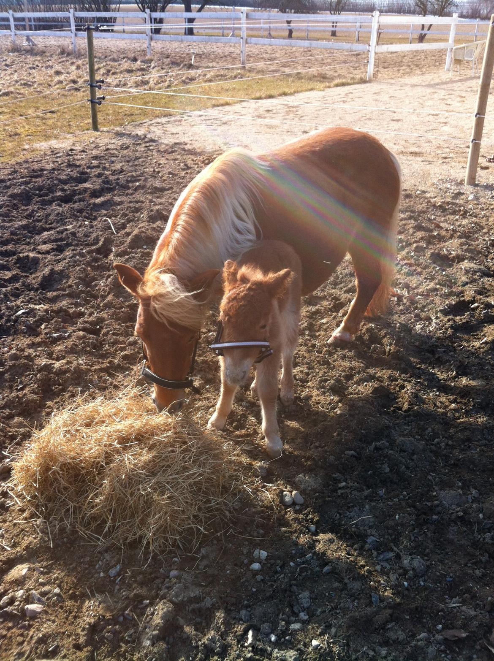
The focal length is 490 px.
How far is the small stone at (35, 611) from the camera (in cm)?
231.6
